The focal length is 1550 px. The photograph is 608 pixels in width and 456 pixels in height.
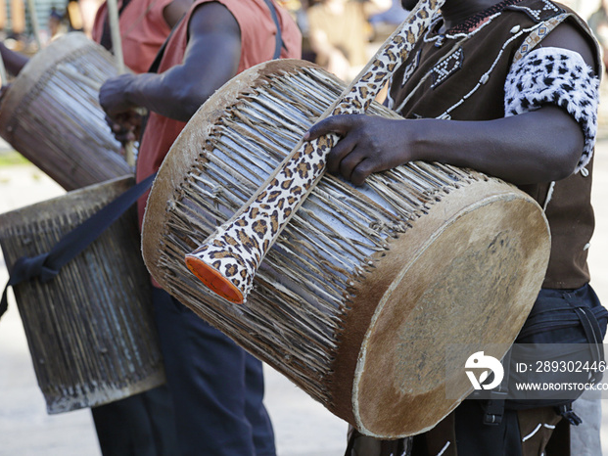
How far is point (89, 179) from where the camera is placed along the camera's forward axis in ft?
16.1

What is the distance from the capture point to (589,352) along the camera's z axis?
10.1ft

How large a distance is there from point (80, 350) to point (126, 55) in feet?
3.83

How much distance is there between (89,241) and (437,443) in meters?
1.52

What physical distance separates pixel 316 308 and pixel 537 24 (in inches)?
26.9

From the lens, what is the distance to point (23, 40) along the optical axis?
23.2 metres

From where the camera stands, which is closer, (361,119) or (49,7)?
(361,119)

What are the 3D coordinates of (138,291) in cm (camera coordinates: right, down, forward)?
(-48, 18, 449)

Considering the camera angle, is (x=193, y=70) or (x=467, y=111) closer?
(x=467, y=111)

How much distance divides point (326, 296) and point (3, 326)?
6.13 m

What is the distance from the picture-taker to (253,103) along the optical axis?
2.80m

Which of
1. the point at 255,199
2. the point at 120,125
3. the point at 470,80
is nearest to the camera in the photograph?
the point at 255,199

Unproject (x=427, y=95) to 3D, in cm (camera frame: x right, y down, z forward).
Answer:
(24, -26, 305)

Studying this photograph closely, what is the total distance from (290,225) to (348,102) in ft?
0.74

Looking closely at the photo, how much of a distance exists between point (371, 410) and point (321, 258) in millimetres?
293

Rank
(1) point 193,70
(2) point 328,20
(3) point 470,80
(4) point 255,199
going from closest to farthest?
1. (4) point 255,199
2. (3) point 470,80
3. (1) point 193,70
4. (2) point 328,20

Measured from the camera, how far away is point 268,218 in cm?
238

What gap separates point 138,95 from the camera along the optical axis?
4110 mm

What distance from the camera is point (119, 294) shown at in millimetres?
4449

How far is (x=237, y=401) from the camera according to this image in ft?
14.4

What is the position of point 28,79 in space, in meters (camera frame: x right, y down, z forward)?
(-0.87, -0.47, 4.91)

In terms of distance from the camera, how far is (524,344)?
10.2 ft

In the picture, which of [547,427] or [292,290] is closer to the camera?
[292,290]
